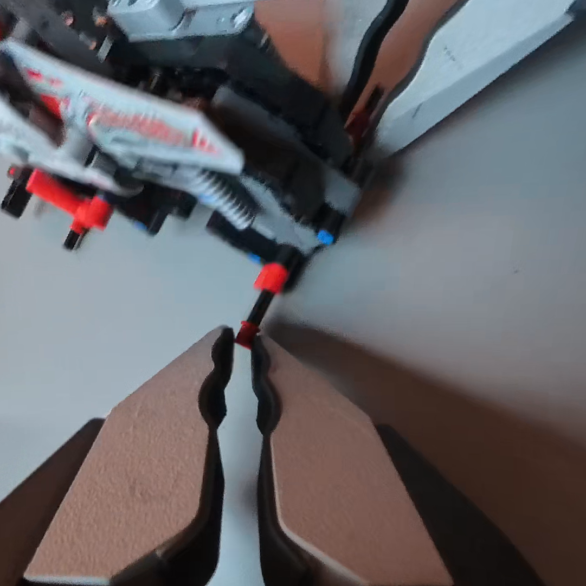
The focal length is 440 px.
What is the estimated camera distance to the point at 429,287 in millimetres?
143

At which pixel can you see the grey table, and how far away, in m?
(510,310), 0.132 m

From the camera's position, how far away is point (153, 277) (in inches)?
7.26

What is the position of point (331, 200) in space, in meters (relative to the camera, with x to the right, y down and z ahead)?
(0.010, -0.024, 0.134)

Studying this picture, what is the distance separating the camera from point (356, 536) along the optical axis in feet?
0.216

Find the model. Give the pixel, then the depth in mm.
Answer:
[149,108], 96 mm

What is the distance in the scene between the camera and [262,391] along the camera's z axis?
10.3 centimetres

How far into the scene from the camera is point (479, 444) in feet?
0.393

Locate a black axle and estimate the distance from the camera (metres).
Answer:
(263, 305), 0.144 metres

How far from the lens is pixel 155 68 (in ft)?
0.399

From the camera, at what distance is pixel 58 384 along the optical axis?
181 mm

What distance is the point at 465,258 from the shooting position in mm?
143
